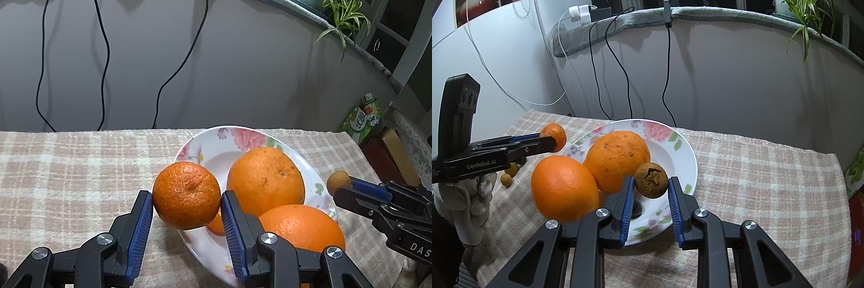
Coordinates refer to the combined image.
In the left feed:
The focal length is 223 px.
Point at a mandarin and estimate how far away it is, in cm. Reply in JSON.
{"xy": [186, 196], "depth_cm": 10.9}
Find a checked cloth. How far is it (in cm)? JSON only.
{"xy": [10, 188], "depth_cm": 14.6}
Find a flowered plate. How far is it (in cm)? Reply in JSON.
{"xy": [209, 148], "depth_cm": 21.9}
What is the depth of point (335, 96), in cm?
60.3
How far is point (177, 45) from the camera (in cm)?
37.0
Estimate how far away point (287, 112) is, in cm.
58.8
